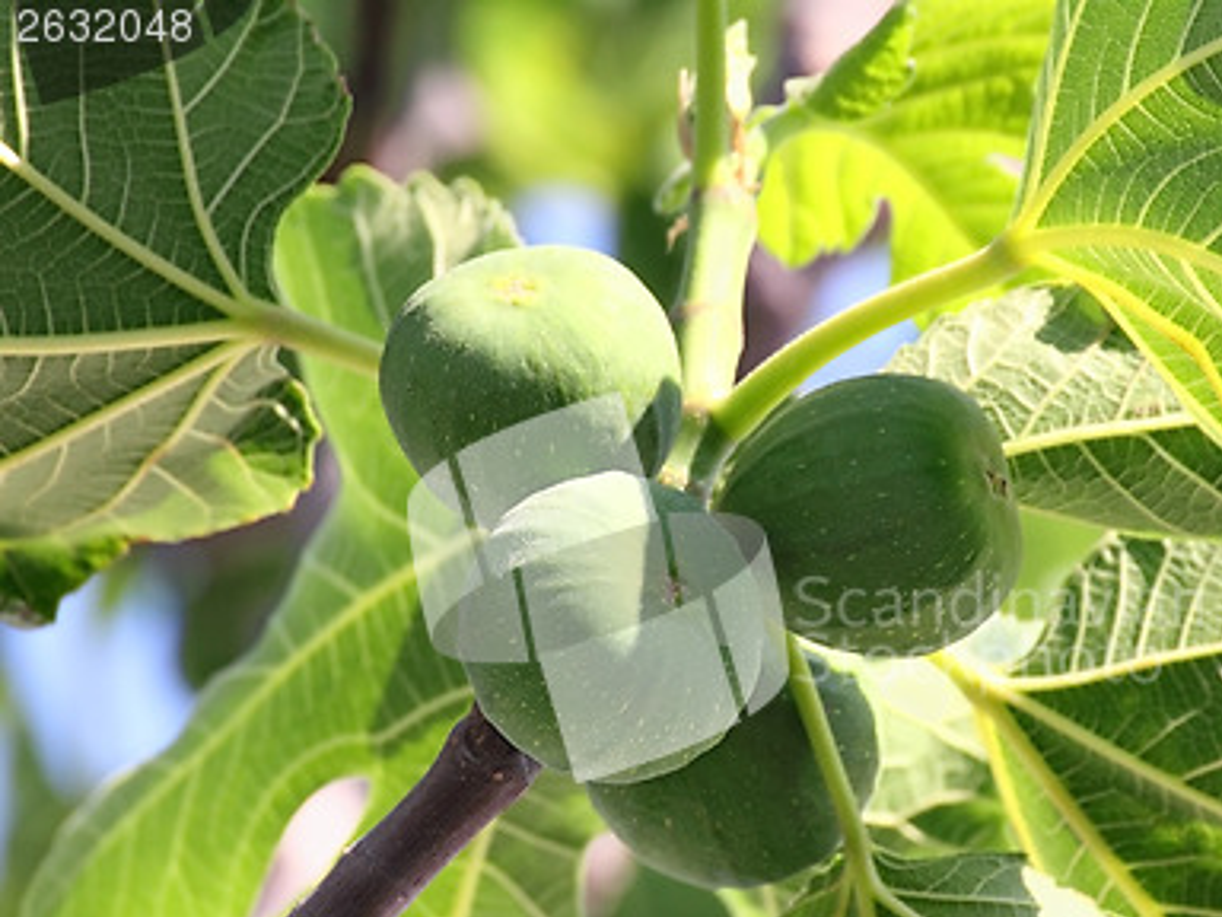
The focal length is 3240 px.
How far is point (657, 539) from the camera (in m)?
0.41
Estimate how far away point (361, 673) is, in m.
0.59
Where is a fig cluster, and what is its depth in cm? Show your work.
Location: (673, 555)
Endpoints: (412, 300), (876, 740)
Apparent size = √((876 − 412)² + (740 − 300)²) = 639 px
Actual size ≈ 8.6 cm
Depth = focal length × actual size ÷ apparent size = 3240 × 8.6 ÷ 639 = 43.6 cm
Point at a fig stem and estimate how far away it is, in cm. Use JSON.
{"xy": [841, 807], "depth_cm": 47.0}
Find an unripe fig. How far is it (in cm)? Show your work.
Location: (606, 628)
Endpoints: (587, 479), (625, 778)
Apparent size = √((625 − 587)² + (778 − 479)²) = 301 px
Actual size ≈ 3.8 cm
Depth = focal length × actual size ÷ apparent size = 3240 × 3.8 ÷ 301 = 40.9 cm
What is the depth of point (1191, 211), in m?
0.44
